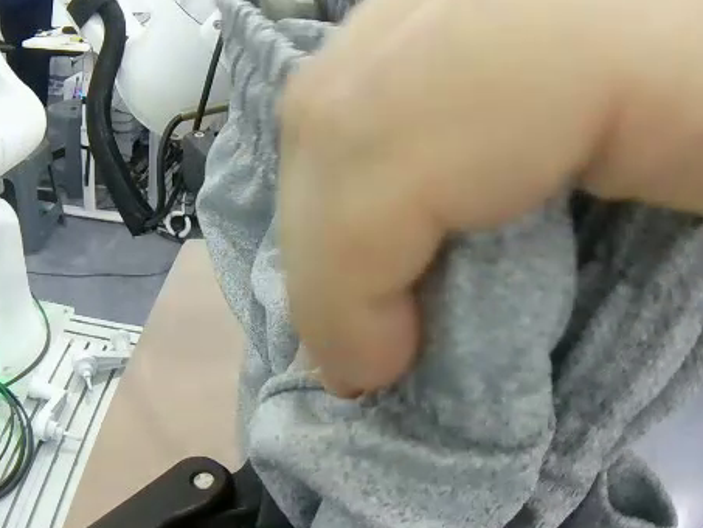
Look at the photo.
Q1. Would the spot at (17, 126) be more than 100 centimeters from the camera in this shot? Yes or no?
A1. no

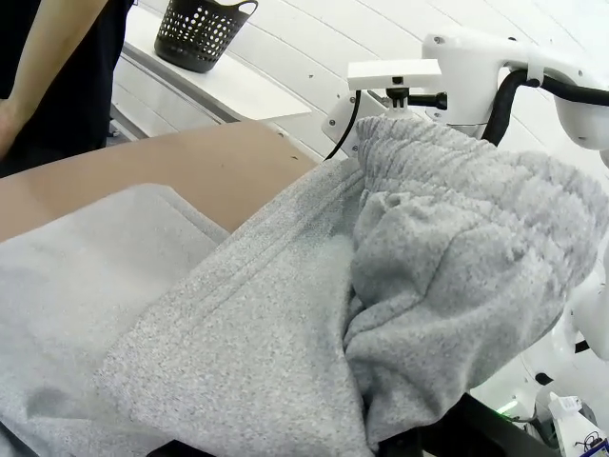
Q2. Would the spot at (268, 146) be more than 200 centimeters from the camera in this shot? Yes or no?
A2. no

